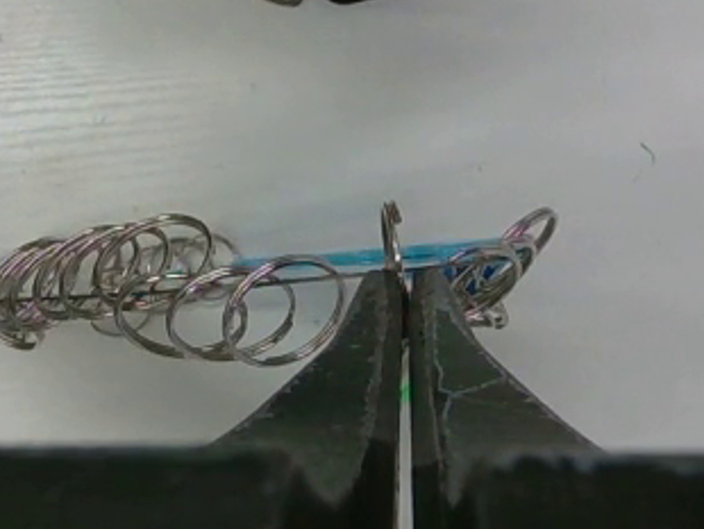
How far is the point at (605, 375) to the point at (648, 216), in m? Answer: 0.066 m
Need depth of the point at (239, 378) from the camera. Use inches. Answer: 12.0 in
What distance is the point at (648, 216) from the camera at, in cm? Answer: 34.7 cm
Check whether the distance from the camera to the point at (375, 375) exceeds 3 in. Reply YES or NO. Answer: YES
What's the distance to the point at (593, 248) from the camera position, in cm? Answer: 34.0 cm
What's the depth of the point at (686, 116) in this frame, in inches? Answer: 14.0 in
